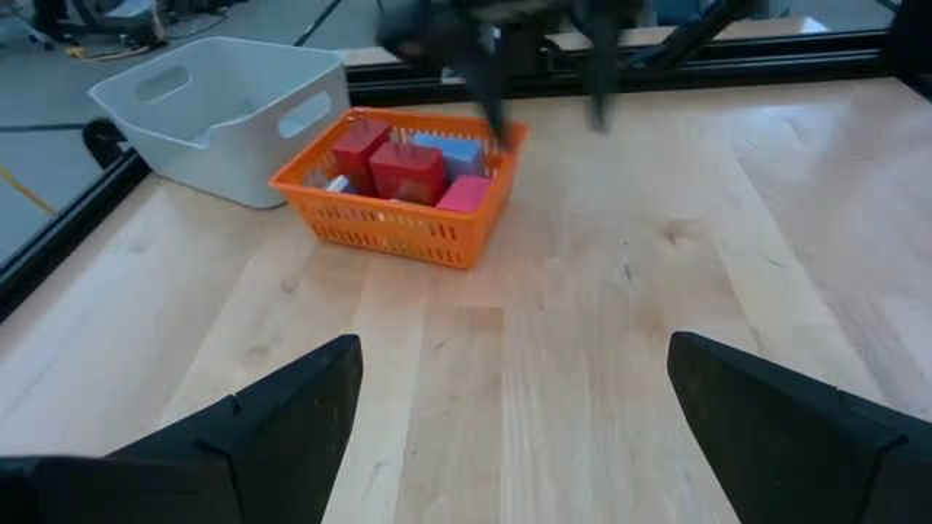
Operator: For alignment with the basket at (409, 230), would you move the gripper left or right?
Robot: left
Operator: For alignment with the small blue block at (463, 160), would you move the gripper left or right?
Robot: left
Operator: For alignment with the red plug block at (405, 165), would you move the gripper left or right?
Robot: left
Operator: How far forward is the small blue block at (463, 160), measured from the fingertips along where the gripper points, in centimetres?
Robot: 24.0
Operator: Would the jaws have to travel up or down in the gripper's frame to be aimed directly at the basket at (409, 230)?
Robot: down
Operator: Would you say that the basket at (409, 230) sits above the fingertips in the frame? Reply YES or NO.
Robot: YES.
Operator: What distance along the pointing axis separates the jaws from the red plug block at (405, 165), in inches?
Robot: 9.1
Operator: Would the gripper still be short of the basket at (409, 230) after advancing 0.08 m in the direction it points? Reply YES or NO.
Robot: YES.
